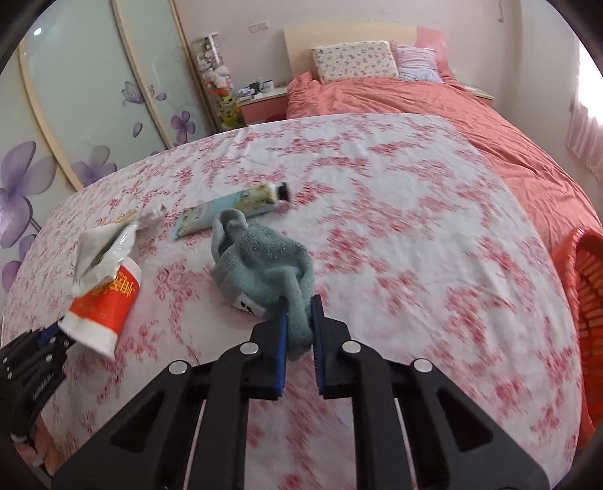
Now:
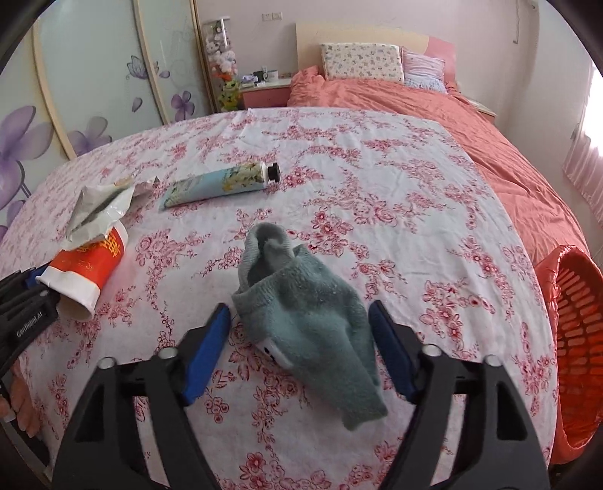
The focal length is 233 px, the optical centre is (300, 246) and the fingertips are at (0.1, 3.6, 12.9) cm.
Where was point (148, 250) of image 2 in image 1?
[166, 283]
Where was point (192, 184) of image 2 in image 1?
[203, 211]
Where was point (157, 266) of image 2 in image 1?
[177, 299]
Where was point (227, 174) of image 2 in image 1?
[237, 198]
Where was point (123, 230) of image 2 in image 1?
[135, 266]
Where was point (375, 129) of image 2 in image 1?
[379, 132]
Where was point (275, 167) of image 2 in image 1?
[285, 186]
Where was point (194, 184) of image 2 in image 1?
[205, 210]
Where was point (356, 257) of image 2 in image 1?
[376, 272]
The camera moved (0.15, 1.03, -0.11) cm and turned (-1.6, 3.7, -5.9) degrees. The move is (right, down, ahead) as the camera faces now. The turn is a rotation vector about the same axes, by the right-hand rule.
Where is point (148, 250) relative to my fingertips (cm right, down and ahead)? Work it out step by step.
Match in image 1: (166, 283)
Lens distortion: too large to triangulate
Estimated depth ≈ 16.1 cm
Right of the camera ≈ -12.5 cm
Down from the camera ≈ 0.4 cm
Offset = (right, down, depth) - fingertips = (-12.5, 0.4, 16.1) - (0.1, 3.6, 12.9) = (-12.6, -3.2, 3.2) cm
Between the fingers? no
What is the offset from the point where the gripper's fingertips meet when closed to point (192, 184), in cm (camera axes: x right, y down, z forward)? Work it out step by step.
Match in image 1: (203, 211)
Lens distortion: too large to triangulate
Estimated depth ≈ 18.9 cm
Right of the camera ≈ -9.8 cm
Down from the camera ≈ -5.5 cm
Offset = (right, down, depth) - fingertips = (-9.8, -5.5, 18.9) - (0.1, 3.6, 12.9) = (-9.9, -9.1, 6.0) cm
Between the fingers? no
